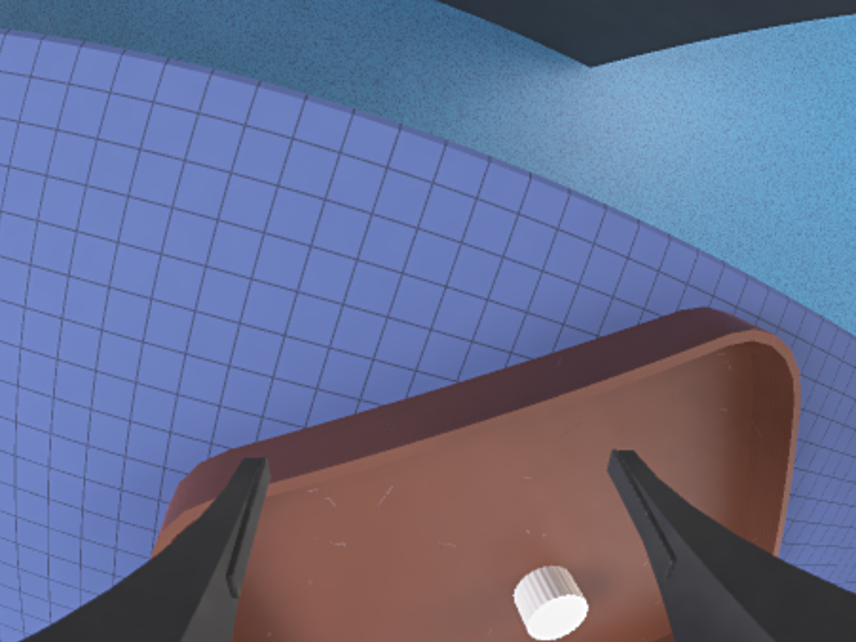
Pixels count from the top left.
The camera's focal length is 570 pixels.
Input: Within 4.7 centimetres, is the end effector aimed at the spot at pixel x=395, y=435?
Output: Yes
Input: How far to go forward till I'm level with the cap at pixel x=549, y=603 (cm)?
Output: 4.3 centimetres
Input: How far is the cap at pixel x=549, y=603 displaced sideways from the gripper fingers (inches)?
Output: 1.9 inches to the right
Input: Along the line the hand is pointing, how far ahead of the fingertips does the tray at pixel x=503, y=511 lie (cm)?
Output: 6.1 centimetres
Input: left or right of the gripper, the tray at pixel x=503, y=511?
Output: Right
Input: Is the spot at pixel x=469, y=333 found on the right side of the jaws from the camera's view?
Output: Yes
